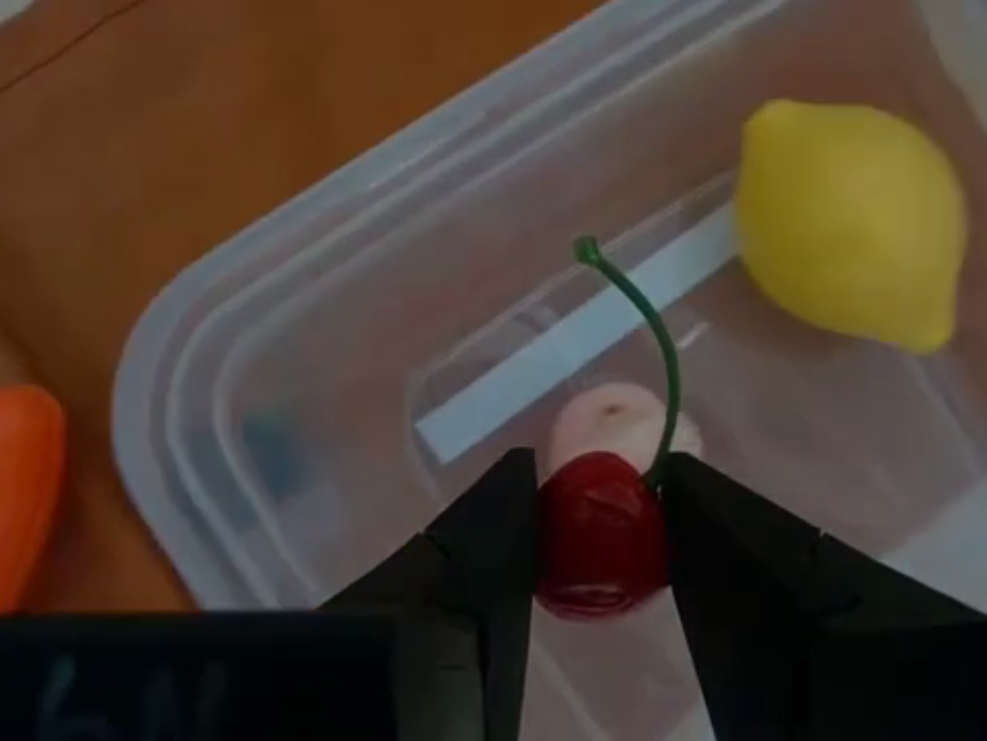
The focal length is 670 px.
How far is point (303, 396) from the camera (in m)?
0.156
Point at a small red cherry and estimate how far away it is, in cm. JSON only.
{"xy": [601, 511], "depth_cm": 9.5}
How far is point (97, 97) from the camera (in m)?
0.157
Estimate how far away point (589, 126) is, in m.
0.165
